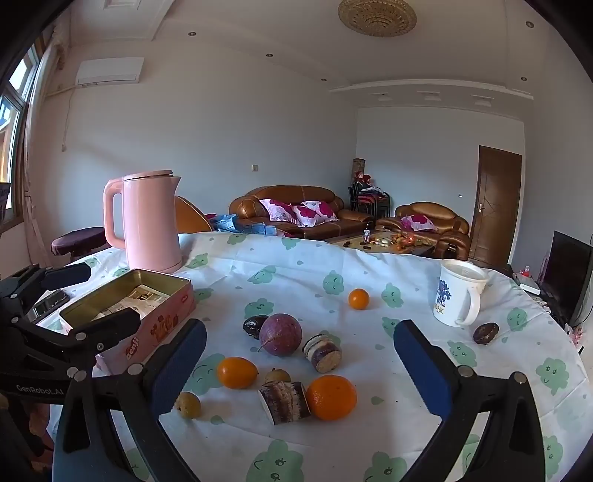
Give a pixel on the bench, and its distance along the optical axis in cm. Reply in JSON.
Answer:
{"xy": [407, 426], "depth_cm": 15.6}

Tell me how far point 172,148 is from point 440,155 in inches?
167.95

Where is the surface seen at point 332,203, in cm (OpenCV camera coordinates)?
(55.1, -86.2, 371.1)

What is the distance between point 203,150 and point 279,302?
264.5 centimetres

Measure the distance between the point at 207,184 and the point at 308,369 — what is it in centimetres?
274.4

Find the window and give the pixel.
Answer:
[13, 111]

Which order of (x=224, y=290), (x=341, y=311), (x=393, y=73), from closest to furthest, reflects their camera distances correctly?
(x=341, y=311) < (x=224, y=290) < (x=393, y=73)

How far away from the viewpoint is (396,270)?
0.45 metres

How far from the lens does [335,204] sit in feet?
12.39

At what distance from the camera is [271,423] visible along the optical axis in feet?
0.55

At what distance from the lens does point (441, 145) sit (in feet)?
10.67

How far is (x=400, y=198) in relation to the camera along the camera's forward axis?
13.286 feet

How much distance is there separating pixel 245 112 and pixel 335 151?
6.646 feet

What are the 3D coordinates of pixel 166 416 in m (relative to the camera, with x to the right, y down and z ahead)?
(-0.128, 0.154, 0.149)

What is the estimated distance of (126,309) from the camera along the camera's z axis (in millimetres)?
111

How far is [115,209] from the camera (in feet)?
5.74

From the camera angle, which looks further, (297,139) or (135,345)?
(297,139)

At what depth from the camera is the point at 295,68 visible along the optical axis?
8.824ft

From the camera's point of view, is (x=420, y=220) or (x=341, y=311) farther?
(x=420, y=220)
